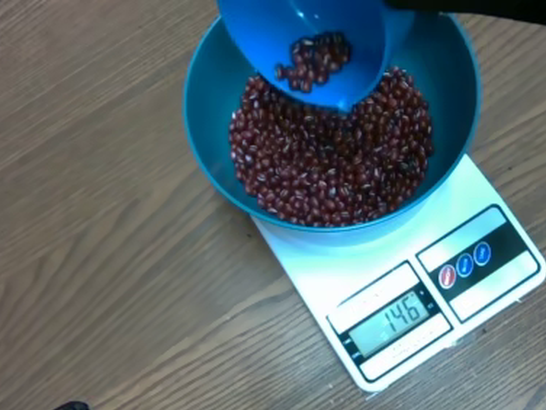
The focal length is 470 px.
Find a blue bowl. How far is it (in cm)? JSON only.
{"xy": [434, 55], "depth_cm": 29.7}
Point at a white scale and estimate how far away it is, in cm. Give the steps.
Pixel: (402, 282)
Opposite edges: (311, 310), (496, 193)
Span in pixels = √((496 - 311)² + (310 - 193)²) = 219 px
Real span ≈ 15.1 cm
Distance = focal length × real span / span in pixels = 470 × 15.1 / 219 = 32.4 cm
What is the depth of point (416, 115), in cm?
31.2
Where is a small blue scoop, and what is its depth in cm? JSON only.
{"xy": [266, 23], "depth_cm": 24.1}
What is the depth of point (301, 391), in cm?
32.5
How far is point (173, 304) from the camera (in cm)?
34.7
